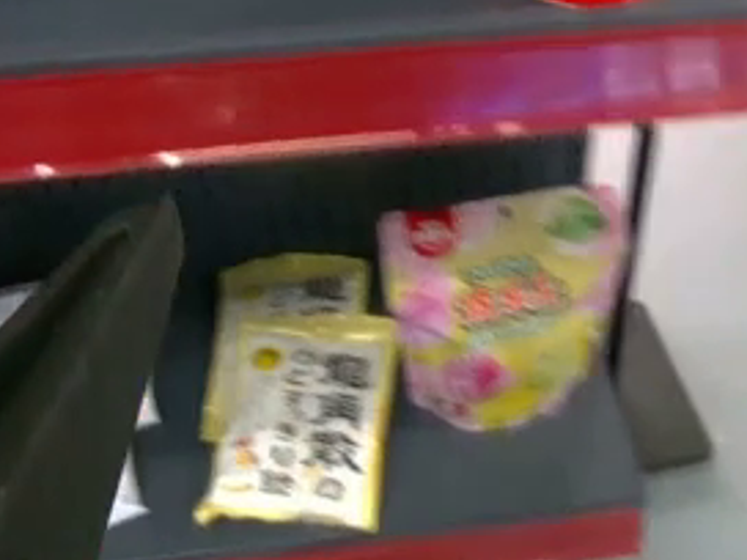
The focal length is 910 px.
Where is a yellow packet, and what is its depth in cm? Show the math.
Position in the image: (311, 366)
Edge pixels: (237, 414), (385, 431)
Size in the image = √((385 - 237)² + (431 - 414)²) = 149 px
Real size ≈ 11.6 cm
Depth = focal length × real size / size in the image = 910 × 11.6 / 149 = 70.8 cm
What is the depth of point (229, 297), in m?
0.809
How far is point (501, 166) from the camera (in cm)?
82.1
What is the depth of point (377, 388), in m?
0.739
